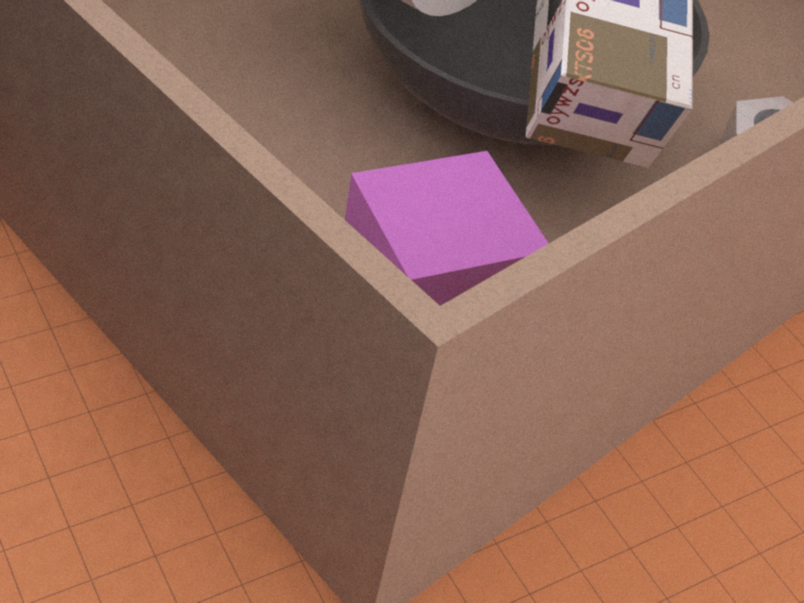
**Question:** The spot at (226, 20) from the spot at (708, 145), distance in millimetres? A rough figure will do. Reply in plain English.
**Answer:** Approximately 210 millimeters.

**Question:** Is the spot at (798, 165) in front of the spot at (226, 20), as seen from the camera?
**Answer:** yes

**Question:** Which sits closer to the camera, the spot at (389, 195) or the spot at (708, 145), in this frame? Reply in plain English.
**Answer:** It looks like the spot at (389, 195) is nearer.

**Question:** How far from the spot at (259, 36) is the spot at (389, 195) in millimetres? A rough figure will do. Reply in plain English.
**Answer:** approx 163 millimeters

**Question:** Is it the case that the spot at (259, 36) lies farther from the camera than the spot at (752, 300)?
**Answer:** yes

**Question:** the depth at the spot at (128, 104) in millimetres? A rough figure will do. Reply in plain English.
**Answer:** About 303 millimeters.

